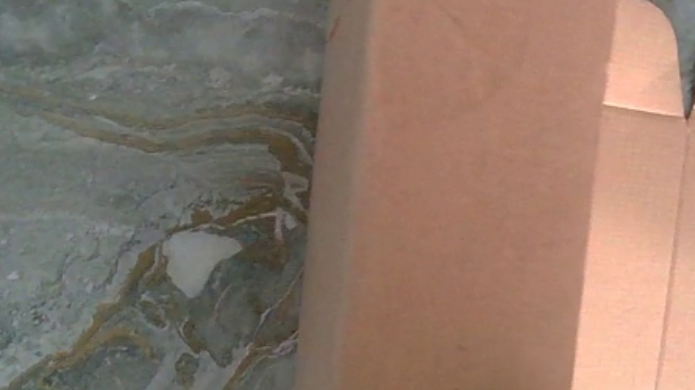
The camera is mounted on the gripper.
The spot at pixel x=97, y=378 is 0 cm above the countertop.
